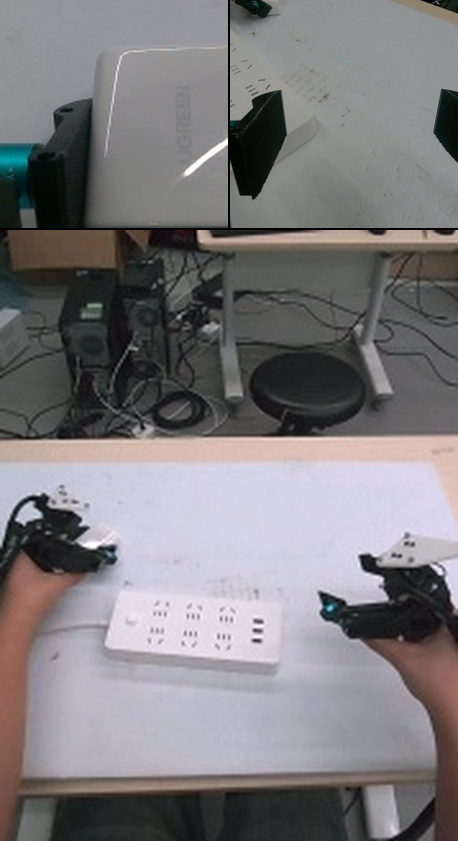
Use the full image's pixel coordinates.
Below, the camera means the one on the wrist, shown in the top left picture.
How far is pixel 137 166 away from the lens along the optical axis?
0.264ft

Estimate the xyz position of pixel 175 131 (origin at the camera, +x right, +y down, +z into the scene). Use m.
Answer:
(0.015, 0.004, 0.083)

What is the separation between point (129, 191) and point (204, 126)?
0.023m

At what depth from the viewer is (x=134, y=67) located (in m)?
0.092

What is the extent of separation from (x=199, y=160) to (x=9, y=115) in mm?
72

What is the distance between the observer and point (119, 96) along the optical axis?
0.292 feet

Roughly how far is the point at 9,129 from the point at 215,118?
0.233 feet

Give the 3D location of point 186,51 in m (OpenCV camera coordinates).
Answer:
(0.019, -0.016, 0.091)

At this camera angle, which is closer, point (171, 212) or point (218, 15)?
point (171, 212)

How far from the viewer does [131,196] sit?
7.8 centimetres

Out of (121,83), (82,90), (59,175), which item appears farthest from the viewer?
(82,90)

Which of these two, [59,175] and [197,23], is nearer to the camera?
[59,175]

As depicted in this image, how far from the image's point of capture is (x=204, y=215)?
0.074 metres

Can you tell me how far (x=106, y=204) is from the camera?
7.9cm

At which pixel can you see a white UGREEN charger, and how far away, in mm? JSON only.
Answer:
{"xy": [181, 144], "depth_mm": 81}

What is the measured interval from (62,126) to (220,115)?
0.037m

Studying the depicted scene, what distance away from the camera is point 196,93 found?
0.282 feet

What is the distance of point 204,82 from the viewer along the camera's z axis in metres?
0.087
